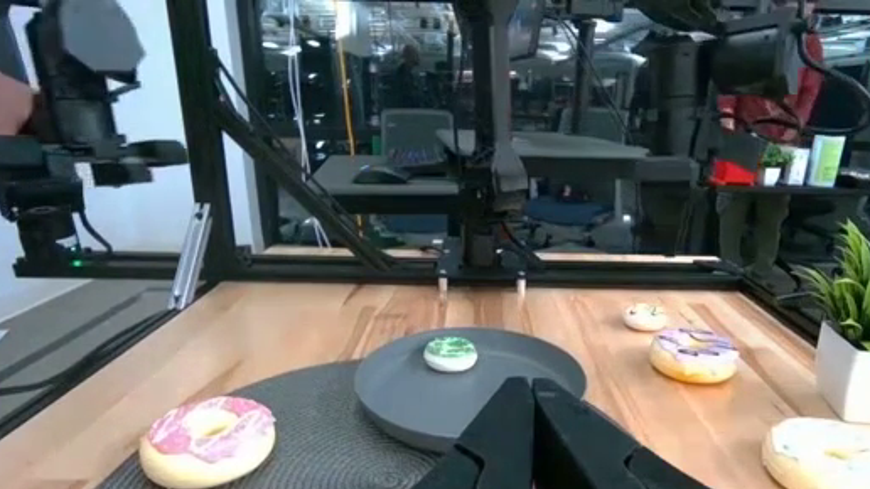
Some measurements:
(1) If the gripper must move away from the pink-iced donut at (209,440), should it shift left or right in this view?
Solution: right
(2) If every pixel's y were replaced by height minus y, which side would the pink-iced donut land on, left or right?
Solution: left
